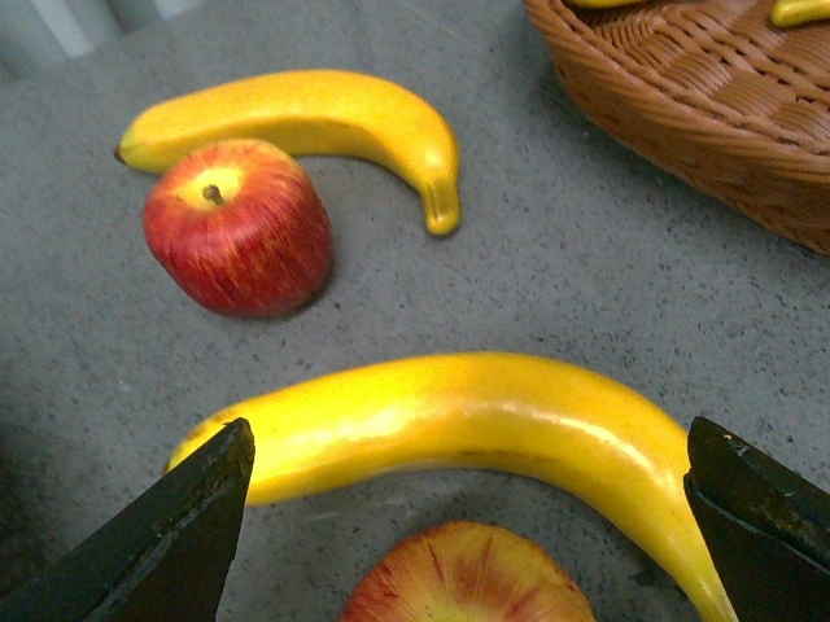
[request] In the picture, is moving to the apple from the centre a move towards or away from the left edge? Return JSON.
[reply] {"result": "towards"}
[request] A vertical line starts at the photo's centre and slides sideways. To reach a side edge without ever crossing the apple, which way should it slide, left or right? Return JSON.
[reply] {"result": "right"}
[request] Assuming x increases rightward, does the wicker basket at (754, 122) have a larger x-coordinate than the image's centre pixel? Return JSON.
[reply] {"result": "yes"}
